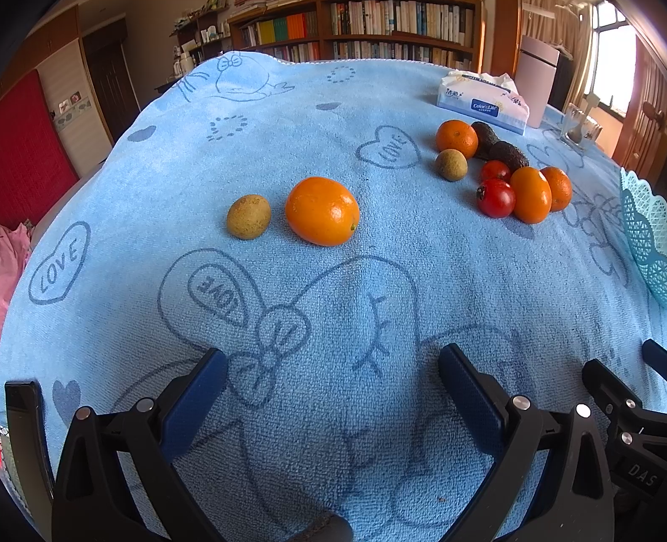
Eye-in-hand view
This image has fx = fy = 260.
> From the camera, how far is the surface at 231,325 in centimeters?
11.7cm
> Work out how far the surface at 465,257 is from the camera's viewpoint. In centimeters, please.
13.6cm
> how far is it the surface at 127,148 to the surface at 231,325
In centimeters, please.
22.7cm
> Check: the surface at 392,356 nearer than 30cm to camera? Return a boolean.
True
